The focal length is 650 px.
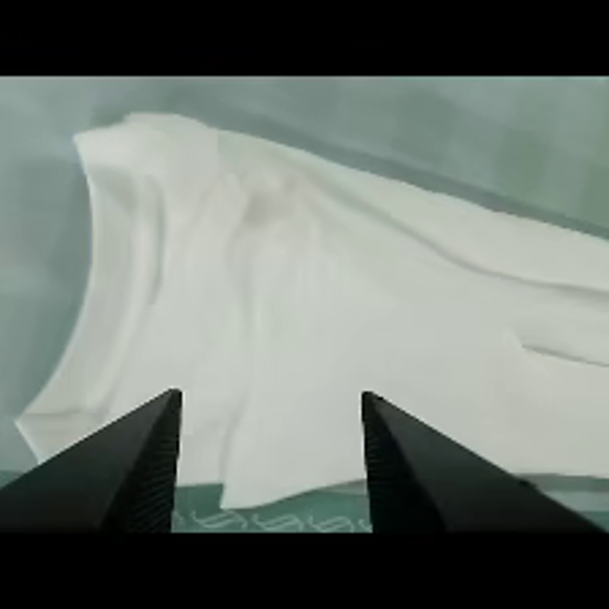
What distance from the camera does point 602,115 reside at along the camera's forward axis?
42.4 cm

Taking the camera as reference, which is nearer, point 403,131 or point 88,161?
point 88,161

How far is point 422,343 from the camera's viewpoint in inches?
15.06

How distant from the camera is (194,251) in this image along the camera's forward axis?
31.5 cm

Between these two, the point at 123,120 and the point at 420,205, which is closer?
the point at 123,120

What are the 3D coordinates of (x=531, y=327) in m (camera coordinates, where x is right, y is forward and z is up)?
(0.159, 0.419, -0.008)

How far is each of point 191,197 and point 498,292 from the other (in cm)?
20.4

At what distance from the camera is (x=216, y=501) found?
33.4cm

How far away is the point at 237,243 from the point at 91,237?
0.071 m

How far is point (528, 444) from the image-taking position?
1.407 feet

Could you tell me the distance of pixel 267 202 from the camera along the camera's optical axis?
329 mm

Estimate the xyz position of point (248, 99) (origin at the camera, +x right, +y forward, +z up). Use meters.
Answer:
(-0.017, 0.319, 0.106)

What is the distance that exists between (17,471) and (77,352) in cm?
5.9

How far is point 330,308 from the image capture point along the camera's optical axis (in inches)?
13.90

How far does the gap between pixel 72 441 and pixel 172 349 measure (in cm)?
6.2

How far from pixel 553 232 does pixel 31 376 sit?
12.68 inches

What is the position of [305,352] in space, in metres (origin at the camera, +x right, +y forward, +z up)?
(0.012, 0.349, -0.020)

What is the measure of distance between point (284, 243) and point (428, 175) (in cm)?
9.8

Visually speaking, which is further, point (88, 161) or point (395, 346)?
point (395, 346)

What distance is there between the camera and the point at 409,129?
362mm

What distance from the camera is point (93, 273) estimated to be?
0.969ft
